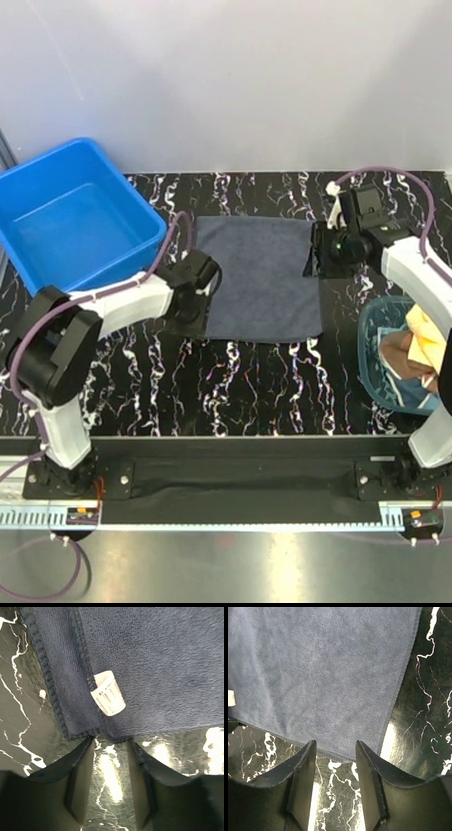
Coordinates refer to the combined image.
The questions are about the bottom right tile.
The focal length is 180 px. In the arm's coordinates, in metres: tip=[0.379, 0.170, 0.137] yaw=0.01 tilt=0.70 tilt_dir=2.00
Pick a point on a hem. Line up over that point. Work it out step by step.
Hem: pixel (326, 752)
Where the gripper would land: (364, 714)
Gap right in the image ≈ -0.063 m
Gap up in the image ≈ -0.069 m
Image right, in the arm's axes = (cos(yaw), sin(yaw)) = (cos(0.01), sin(0.01)) = (1.000, 0.010)
Image up, in the arm's axes = (-sin(yaw), cos(yaw)) = (-0.010, 1.000)
Move = gap right × image right + gap up × image up = -0.063 × (1.000, 0.010) + (-0.069) × (-0.010, 1.000) = (-0.062, -0.070) m
New position = tip + move = (0.379, 0.170) + (-0.062, -0.070) = (0.317, 0.100) m
Distance to move = √((-0.062)² + (-0.070)²) = 0.094 m
Lined up before moving (within 0.02 m)? 0.094 ≥ 0.02, so no
